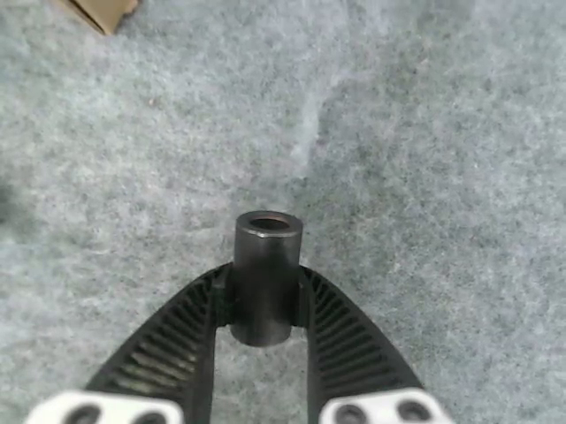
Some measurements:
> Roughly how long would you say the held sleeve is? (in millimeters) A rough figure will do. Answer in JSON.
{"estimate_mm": 40}
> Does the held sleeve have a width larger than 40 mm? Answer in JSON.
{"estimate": false}
